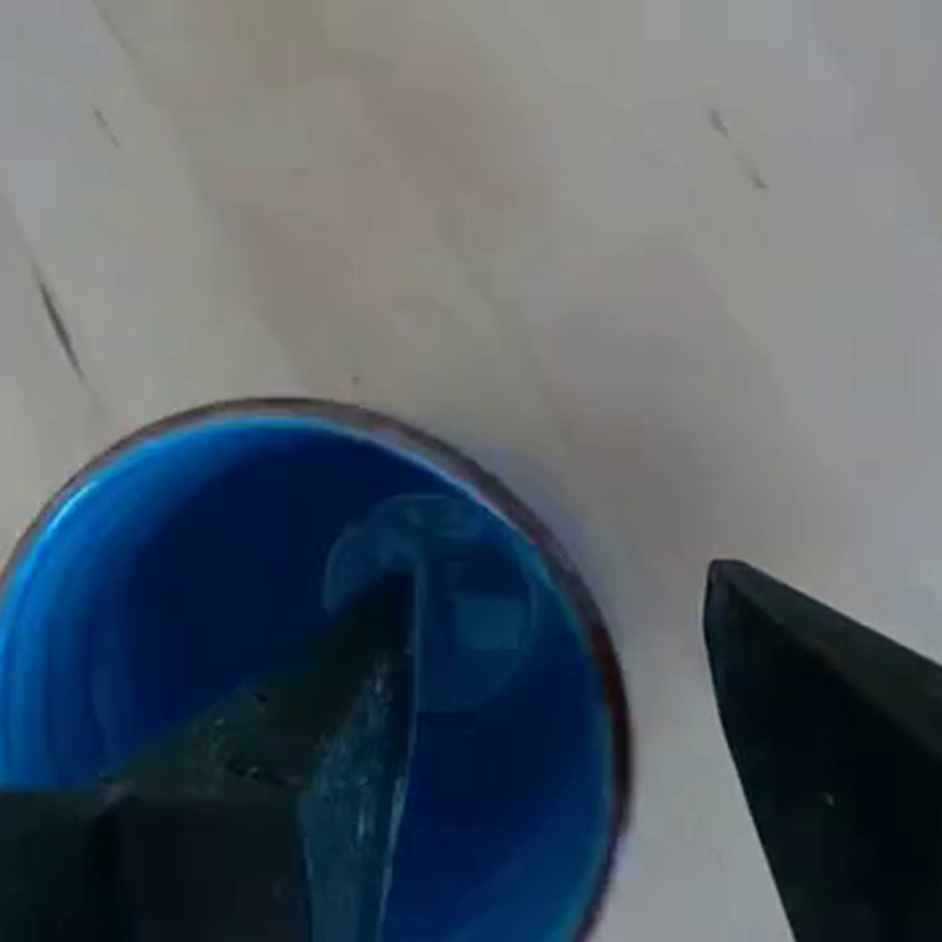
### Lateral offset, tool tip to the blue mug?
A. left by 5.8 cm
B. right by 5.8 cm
A. left by 5.8 cm

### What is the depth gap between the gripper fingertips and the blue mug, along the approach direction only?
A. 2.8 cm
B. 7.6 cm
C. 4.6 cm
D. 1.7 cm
C. 4.6 cm

